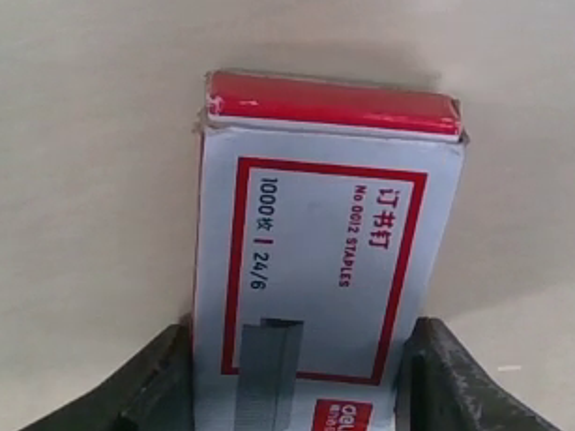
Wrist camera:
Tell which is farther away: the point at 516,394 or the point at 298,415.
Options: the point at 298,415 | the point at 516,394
the point at 516,394
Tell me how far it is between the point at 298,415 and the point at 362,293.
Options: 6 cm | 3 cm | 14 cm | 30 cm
3 cm
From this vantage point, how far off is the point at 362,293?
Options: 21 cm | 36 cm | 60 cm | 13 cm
13 cm
